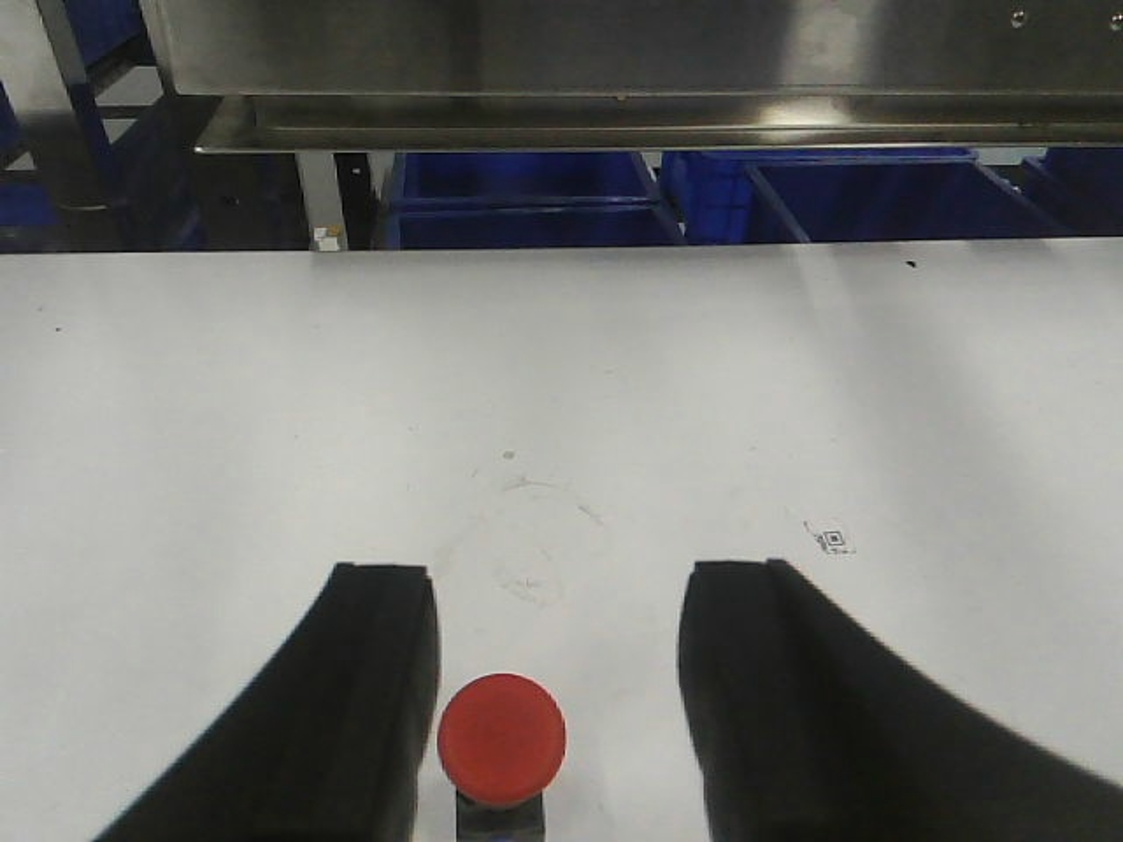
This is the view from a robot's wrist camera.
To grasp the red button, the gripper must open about 3.8 cm.
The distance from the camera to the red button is 25.9 cm.
